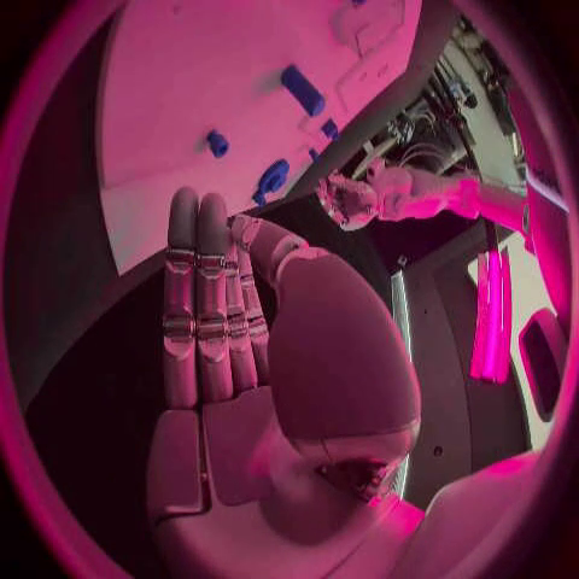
Is the point at (247, 140) at less than 0.06 m from the camera? Return JSON. Answer: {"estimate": false}
Estimate depth: the point at (226, 179). In m, please. Return JSON. Answer: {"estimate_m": 0.170}
How far into the scene is the point at (145, 208), counting from the camera in m? Return JSON. Answer: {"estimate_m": 0.102}
Could you estimate how far the point at (141, 237) is from the camera in m? Return JSON. Answer: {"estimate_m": 0.121}
